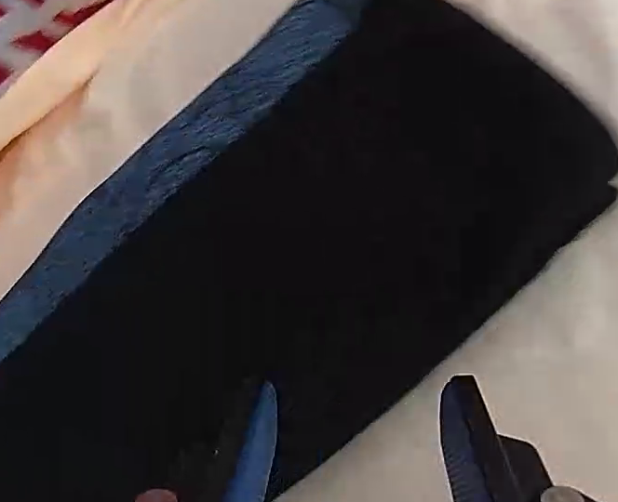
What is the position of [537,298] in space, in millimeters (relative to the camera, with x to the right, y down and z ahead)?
(72, 15, 170)

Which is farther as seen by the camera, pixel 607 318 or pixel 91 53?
pixel 91 53

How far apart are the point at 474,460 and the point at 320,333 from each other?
0.382ft

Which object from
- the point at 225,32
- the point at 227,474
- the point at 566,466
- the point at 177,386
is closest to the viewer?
the point at 227,474

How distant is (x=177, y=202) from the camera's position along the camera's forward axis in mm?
244

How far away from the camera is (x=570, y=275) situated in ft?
0.551

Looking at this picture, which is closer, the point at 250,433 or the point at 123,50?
the point at 250,433

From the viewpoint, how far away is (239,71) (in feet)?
0.796

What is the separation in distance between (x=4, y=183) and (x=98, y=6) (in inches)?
5.44

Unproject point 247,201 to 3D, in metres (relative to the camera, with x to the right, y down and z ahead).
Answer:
(-0.025, -0.020, 0.227)

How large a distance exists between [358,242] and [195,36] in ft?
0.591

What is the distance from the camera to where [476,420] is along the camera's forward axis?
0.296 ft

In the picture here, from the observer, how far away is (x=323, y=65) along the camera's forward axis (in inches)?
8.75

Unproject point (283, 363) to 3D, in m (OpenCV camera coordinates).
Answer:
(-0.009, 0.040, 0.201)

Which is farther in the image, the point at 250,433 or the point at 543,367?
the point at 543,367

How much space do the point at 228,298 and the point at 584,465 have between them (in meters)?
0.142

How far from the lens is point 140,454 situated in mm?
223

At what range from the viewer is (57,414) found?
0.252 metres

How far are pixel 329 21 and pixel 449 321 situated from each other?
132 mm

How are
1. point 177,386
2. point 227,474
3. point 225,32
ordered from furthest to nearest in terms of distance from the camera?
point 225,32 > point 177,386 > point 227,474

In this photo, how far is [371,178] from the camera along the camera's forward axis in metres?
0.202

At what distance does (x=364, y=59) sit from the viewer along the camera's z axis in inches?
8.39

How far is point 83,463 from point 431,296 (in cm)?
17.6
